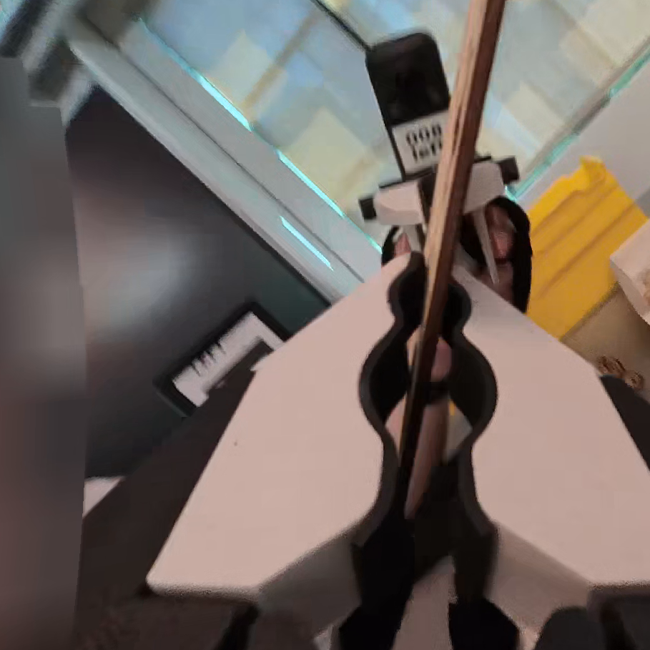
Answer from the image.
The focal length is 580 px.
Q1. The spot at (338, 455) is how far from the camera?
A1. Looks like 8.2 centimetres.

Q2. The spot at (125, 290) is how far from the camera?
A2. Looks like 181.2 centimetres.

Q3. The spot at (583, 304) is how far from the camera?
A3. Looks like 53.8 centimetres.

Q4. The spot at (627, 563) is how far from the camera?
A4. Looks like 6.1 centimetres.

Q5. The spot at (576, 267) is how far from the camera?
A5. Looks like 52.6 centimetres.

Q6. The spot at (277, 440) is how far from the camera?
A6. Looks like 8.6 centimetres.

